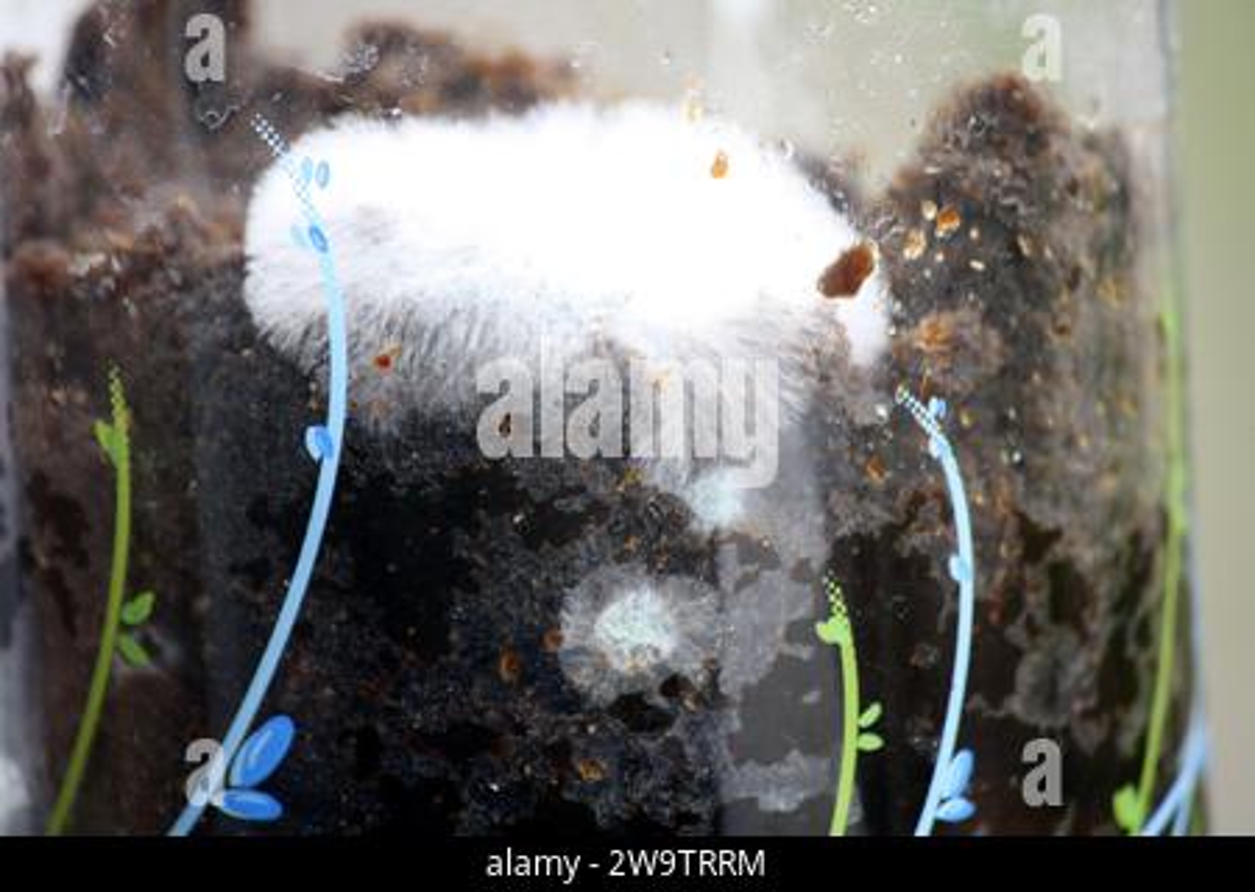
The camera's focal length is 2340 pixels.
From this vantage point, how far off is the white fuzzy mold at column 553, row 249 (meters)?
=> 0.132
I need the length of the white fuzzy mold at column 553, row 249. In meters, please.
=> 0.035
